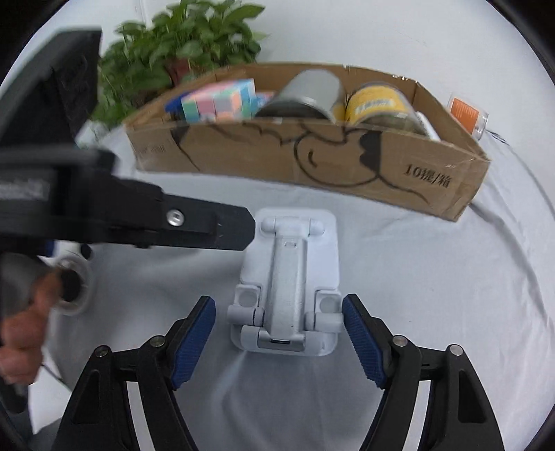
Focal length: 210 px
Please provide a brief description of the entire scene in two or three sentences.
A white plastic object rests on a pale grey surface, with the black parts of a gripper visible in the foreground. Behind it is an open brown cardboard box holding several items, including a grey cylindrical object and a yellow one. A green leafy plant is visible in the background.
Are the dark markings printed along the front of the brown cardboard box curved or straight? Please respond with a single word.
Curved
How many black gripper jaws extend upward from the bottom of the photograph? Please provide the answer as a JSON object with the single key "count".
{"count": 2}
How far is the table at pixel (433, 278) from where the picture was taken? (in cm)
Roughly 13.2 cm
